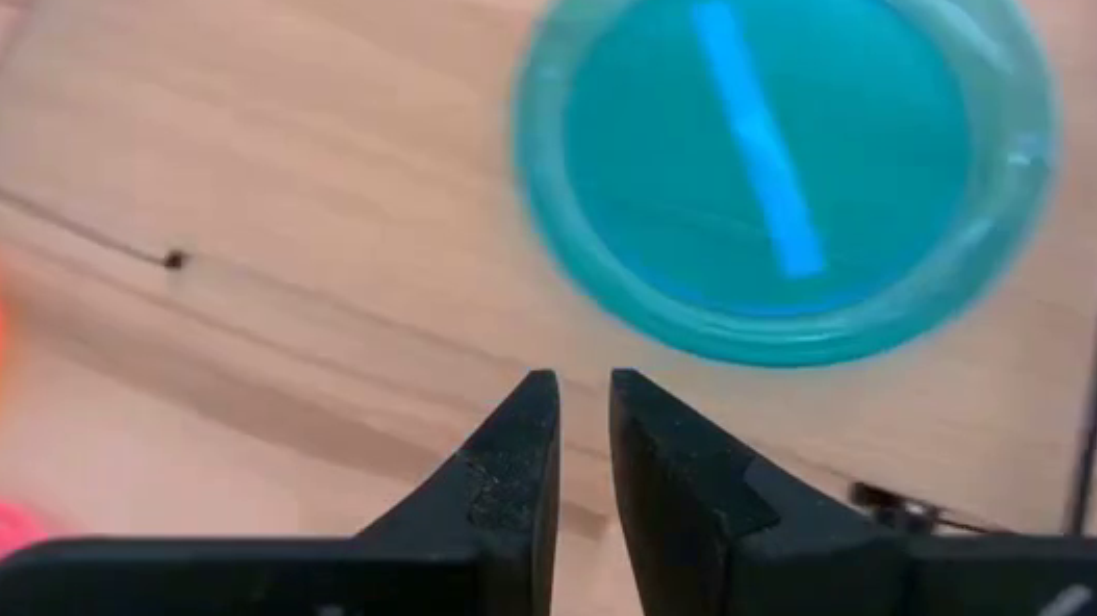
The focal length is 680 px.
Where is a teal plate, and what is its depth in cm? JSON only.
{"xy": [787, 107], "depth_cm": 21.5}
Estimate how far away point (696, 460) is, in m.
0.073
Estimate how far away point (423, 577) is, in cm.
3.5
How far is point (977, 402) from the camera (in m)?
0.189
